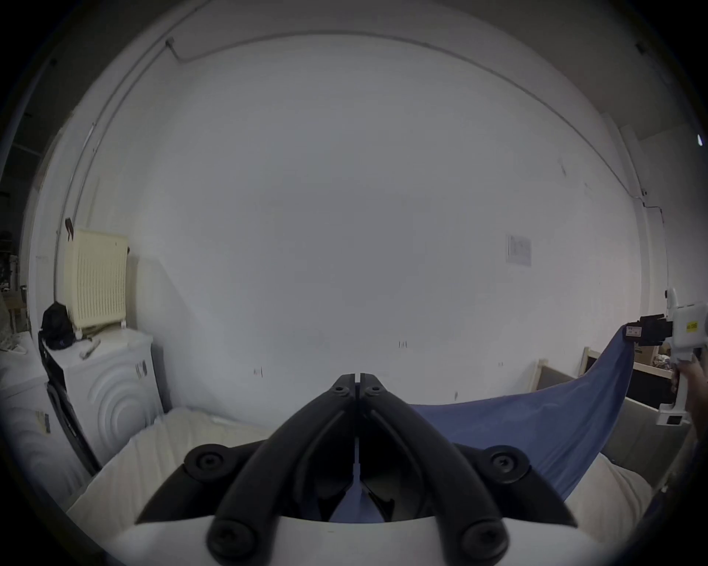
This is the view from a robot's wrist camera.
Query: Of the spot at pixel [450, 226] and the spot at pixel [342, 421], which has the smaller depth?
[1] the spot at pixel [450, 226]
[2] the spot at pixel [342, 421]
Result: 2
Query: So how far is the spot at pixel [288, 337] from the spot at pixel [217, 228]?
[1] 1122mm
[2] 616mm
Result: 2
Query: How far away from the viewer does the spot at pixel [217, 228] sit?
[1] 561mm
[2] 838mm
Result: 2
